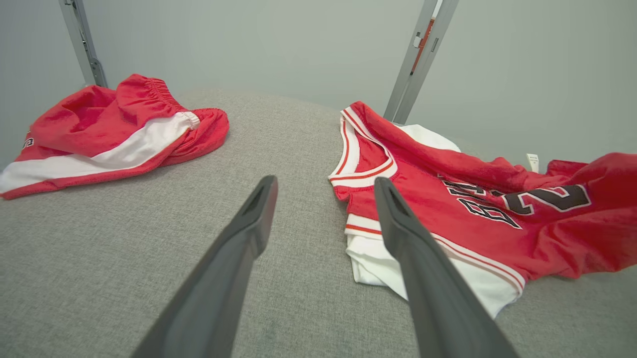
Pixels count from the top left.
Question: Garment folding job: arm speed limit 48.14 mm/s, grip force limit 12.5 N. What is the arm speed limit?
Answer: 48.14 mm/s

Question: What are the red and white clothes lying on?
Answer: They are lying on a grey, fabric-like surface.

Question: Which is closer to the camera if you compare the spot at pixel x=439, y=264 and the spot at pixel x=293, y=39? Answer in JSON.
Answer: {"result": "spot at pixel x=439, y=264"}

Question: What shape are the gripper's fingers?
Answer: They are long and narrow with blunt tips.

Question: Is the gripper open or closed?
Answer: It is open.

